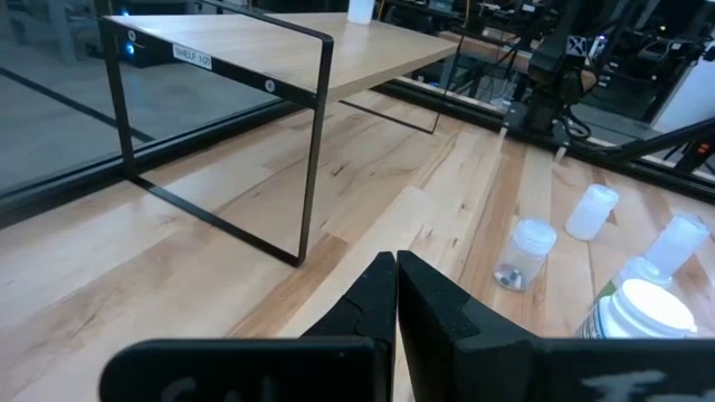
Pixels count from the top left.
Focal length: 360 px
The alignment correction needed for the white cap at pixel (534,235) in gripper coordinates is 14 cm right and 7 cm down.
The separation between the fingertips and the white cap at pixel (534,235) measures 24 cm.
